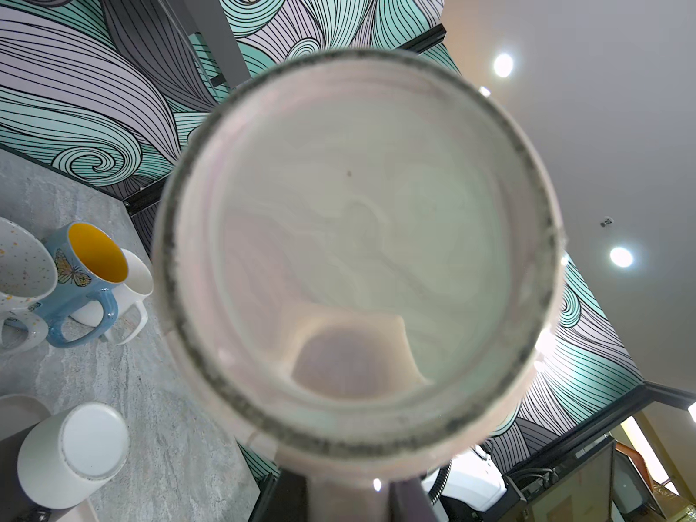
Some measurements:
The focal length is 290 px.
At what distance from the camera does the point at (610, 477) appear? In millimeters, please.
606 mm
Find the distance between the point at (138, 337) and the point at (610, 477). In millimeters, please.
981 mm
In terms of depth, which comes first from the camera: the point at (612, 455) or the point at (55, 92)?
the point at (55, 92)
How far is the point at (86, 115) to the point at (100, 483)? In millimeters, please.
574 mm
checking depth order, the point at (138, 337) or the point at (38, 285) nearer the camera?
the point at (38, 285)
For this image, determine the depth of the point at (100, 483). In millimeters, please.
245 mm
